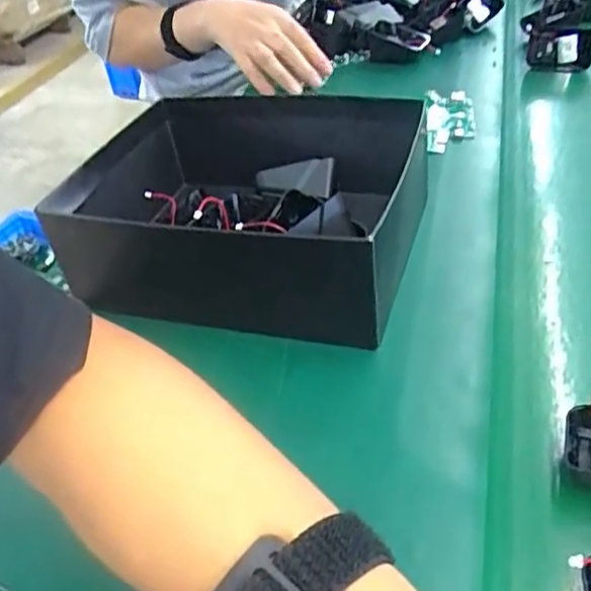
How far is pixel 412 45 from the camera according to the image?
762 mm

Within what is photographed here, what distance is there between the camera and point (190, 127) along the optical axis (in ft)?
1.726

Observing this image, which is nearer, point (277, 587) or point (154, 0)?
point (277, 587)

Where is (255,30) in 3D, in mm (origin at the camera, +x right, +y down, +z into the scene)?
(-45, -295, 694)

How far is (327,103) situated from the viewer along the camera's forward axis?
0.491 metres

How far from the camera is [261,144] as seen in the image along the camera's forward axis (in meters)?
0.495

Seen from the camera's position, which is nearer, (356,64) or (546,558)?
(546,558)

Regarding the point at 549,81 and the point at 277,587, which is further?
the point at 549,81

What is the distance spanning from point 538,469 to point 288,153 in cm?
29.3

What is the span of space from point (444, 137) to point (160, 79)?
0.502 metres

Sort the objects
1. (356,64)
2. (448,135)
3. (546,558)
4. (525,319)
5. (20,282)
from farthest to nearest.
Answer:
1. (356,64)
2. (448,135)
3. (525,319)
4. (546,558)
5. (20,282)

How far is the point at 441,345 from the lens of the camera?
38.5 cm

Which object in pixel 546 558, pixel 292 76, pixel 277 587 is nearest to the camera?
pixel 277 587

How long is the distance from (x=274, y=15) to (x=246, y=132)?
249 mm

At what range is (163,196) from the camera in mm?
491

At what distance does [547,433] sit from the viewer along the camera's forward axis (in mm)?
342

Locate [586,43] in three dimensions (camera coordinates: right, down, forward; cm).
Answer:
(33.6, -29.2, 71.9)

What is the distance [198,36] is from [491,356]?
54.8cm

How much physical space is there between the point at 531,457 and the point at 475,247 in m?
0.177

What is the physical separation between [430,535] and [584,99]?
22.42 inches

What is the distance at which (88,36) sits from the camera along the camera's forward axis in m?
0.840

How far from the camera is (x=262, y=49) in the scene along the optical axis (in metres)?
0.682

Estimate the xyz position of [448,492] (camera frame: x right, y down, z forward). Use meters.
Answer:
(0.078, 0.100, 0.317)
